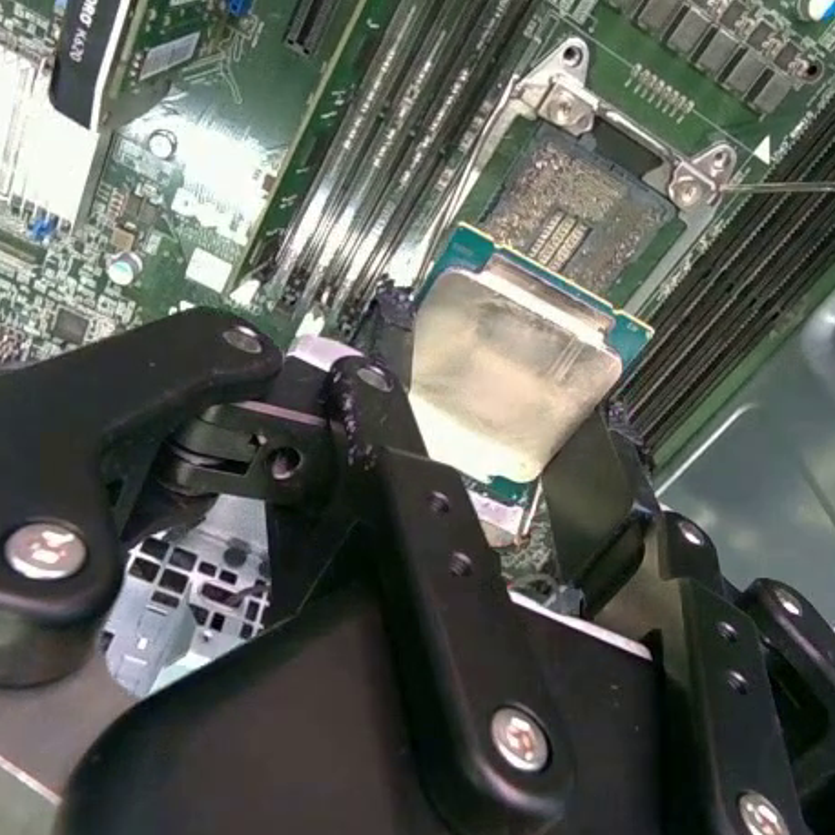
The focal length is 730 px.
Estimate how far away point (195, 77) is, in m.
0.208
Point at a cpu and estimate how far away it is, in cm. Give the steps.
Pixel: (513, 371)
Edges: (414, 318), (583, 419)
Size in pixels = sqrt((583 - 414)**2 + (419 - 318)**2) = 197 px
True size ~ 4.2 cm
Depth = focal length * true size / size in pixels = 730 * 4.2 / 197 = 15.6 cm
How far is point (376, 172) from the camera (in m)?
0.221
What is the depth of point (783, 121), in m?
0.213
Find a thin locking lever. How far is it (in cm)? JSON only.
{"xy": [832, 186], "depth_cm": 21.9}
